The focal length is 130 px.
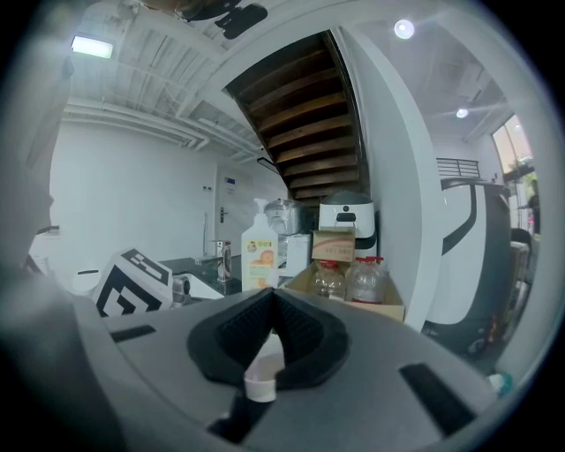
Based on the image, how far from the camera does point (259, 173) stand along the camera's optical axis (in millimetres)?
3338

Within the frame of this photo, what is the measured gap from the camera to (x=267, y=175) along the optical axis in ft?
11.061

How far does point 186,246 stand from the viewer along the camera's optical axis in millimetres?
2223

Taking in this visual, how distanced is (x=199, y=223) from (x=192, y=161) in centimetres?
124.0

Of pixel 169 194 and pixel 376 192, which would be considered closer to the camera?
pixel 376 192

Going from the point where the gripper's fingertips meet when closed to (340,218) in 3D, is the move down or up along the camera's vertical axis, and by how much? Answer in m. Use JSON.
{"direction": "up", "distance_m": 0.105}

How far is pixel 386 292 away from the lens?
1.962 ft

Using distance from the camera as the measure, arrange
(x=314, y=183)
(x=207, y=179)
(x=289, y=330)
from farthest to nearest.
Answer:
(x=207, y=179)
(x=314, y=183)
(x=289, y=330)

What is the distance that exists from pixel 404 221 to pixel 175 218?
9.726 feet

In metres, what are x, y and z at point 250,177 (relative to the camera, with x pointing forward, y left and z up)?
(3.239, 0.774, 1.189)

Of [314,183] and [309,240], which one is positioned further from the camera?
[314,183]

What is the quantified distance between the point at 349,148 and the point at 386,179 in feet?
3.270

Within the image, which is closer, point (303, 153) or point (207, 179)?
point (303, 153)

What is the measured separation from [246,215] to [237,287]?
9.258 feet

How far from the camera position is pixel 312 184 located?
2154 millimetres

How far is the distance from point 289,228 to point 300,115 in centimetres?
139.6

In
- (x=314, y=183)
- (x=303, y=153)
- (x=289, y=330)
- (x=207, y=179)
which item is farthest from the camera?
(x=207, y=179)

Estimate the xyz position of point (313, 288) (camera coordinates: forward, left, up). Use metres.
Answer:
(0.818, -0.218, -0.420)

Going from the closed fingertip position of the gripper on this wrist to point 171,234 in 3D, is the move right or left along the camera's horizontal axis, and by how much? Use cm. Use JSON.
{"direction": "left", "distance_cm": 196.2}

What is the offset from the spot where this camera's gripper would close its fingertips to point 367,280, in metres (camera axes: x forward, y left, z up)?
(0.585, -0.533, -0.284)

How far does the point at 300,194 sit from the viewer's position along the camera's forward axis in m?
2.407

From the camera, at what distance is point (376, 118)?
722 mm

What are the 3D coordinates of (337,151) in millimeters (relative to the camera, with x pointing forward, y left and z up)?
(1633, -788, 1016)

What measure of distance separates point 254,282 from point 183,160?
9.409ft

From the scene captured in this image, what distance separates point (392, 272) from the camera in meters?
0.640

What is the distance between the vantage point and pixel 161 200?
186.0cm

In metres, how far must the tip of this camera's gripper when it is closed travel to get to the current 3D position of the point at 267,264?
0.221
